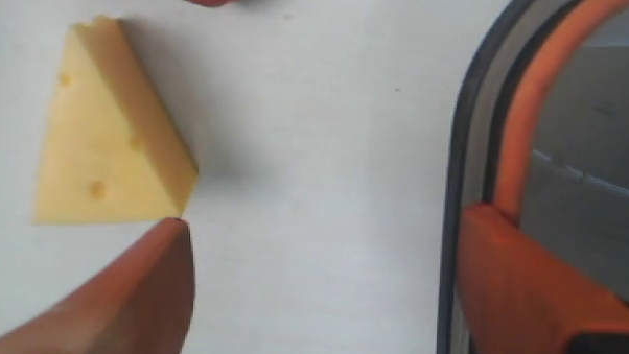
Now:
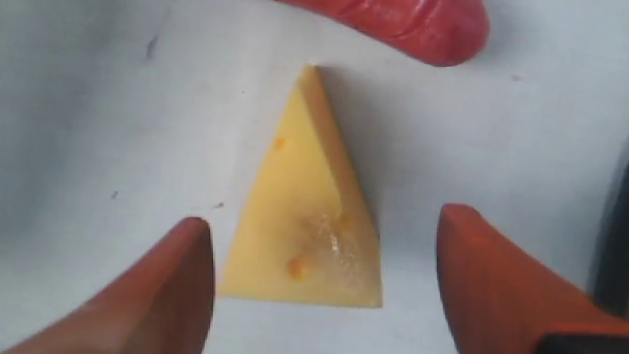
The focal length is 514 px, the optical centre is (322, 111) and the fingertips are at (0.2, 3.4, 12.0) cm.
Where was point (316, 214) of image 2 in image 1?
[107, 140]
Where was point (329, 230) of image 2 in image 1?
[121, 152]
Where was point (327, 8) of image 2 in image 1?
out of view
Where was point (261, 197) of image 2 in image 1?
[56, 130]
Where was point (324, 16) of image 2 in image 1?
out of view
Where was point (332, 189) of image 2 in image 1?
[119, 116]
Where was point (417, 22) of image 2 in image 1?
out of view
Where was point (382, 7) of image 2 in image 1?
out of view
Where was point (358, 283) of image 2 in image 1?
[154, 195]
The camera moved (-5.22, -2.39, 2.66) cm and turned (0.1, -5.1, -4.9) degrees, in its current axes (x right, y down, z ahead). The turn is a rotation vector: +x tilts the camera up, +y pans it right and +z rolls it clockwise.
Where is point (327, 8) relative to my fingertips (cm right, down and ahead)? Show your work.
Match in image 1: out of view, so can't triangulate
Depth by eye: about 14.0 cm
Right of the camera = (x - centre x) * depth / focal length = (327 - 322) * 14.0 / 514 = 0.1 cm
Down from the camera = (y - centre y) * depth / focal length = (8 - 111) * 14.0 / 514 = -2.8 cm
Offset = (right, down, depth) - fingertips = (0.1, -2.8, 14.0) - (0.2, 3.4, 12.0) = (-0.1, -6.2, 2.0) cm
Between the fingers? no
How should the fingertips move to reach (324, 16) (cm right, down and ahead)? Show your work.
Match in image 1: out of view, so can't triangulate
Depth by eye: about 14.6 cm
Right of the camera = (x - centre x) * depth / focal length = (324 - 322) * 14.6 / 514 = 0.1 cm
Down from the camera = (y - centre y) * depth / focal length = (16 - 111) * 14.6 / 514 = -2.7 cm
Offset = (right, down, depth) - fingertips = (0.1, -2.7, 14.6) - (0.2, 3.4, 12.0) = (-0.1, -6.1, 2.6) cm
Between the fingers? no
